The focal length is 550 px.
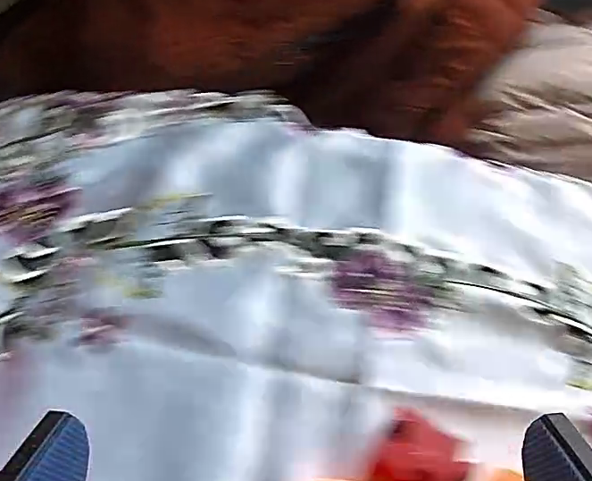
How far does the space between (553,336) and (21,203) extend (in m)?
0.34

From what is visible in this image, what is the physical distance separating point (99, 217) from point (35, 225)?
0.04m

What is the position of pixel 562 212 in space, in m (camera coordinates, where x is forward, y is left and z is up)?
(0.364, -0.191, 0.021)

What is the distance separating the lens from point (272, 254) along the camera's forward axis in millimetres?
315

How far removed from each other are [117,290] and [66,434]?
192mm

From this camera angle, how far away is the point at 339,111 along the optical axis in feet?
1.95

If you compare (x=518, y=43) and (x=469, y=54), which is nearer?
(x=469, y=54)

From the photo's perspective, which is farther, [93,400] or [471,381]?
[471,381]

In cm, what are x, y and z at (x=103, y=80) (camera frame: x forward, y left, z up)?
(59.2, 22.4, 18.6)

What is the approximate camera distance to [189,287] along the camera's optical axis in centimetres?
29.3

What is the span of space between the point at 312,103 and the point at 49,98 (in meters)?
0.30

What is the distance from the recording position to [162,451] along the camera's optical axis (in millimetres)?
224

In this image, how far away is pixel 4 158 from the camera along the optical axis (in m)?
0.37

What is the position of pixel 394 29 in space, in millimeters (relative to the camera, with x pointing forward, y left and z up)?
(570, -108, 234)

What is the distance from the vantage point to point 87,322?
0.884 ft

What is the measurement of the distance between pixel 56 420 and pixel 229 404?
0.15 metres

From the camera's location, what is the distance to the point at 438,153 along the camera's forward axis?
407mm

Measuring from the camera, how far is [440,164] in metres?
0.39

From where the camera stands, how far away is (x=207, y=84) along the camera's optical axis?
1.865ft

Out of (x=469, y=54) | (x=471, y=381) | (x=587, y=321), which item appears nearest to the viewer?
(x=471, y=381)

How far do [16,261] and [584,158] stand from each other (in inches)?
18.98

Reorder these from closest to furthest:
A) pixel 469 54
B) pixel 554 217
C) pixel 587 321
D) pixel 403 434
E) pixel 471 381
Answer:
pixel 403 434, pixel 471 381, pixel 587 321, pixel 554 217, pixel 469 54

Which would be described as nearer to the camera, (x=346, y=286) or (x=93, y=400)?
(x=93, y=400)
